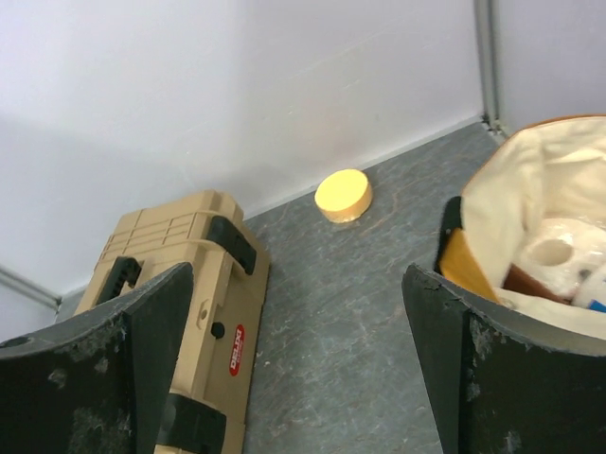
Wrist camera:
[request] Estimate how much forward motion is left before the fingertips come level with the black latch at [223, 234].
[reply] Approximately 262 millimetres.
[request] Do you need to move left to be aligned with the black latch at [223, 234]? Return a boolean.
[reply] True
